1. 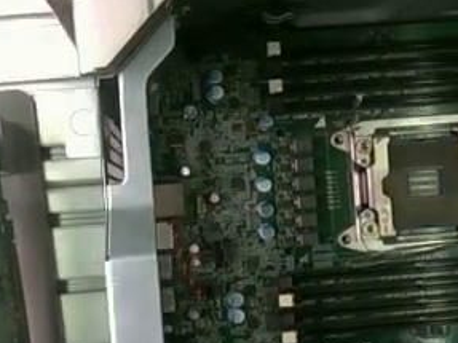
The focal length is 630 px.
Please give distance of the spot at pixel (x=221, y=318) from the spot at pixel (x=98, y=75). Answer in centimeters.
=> about 18.3 centimetres
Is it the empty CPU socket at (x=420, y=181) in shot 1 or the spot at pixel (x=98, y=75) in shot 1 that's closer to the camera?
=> the spot at pixel (x=98, y=75) in shot 1
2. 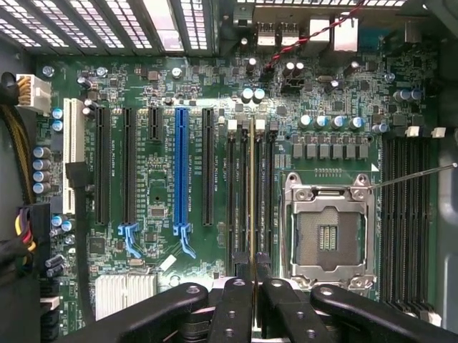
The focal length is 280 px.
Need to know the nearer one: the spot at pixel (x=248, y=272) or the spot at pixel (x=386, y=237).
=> the spot at pixel (x=248, y=272)
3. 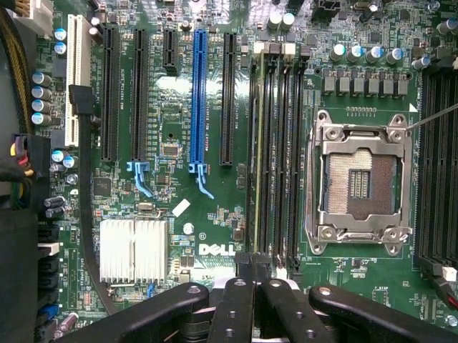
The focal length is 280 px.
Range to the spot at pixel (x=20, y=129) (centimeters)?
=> about 19.1 centimetres
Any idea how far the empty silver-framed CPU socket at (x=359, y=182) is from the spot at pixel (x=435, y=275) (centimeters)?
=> about 7.9 centimetres
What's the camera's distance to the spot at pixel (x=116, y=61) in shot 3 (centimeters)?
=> about 19.5 centimetres
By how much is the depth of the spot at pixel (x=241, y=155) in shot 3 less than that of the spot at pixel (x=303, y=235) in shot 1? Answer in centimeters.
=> 15.3 centimetres
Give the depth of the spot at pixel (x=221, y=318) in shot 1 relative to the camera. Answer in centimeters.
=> about 35.2 centimetres
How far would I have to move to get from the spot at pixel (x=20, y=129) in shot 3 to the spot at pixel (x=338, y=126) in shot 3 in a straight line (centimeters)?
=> about 22.0 centimetres
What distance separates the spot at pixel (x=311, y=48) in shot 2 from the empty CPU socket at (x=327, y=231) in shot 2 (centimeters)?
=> about 14.1 centimetres
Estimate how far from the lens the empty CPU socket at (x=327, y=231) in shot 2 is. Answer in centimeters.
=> about 22.3 centimetres
